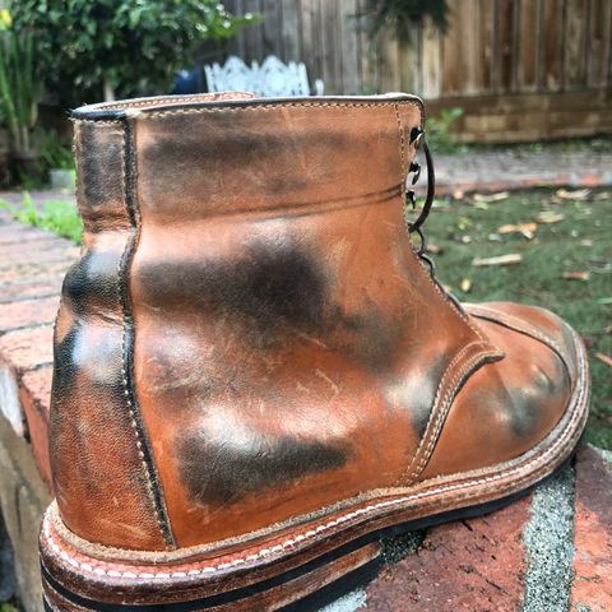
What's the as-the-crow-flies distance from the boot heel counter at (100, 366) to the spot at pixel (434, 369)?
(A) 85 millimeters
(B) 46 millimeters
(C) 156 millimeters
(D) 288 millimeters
C
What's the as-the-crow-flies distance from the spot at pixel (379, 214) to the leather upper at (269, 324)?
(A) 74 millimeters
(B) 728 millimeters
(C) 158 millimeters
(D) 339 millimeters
A
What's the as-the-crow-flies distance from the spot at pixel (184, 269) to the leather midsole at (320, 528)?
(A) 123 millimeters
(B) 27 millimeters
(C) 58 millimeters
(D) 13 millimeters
A
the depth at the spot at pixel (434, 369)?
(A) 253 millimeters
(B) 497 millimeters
B
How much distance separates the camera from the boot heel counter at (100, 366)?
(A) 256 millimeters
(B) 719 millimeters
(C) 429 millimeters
C
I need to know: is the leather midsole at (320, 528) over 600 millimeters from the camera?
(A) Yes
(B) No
B
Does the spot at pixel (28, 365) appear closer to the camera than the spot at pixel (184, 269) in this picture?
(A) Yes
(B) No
B
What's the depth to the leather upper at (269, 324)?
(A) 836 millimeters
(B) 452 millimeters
B
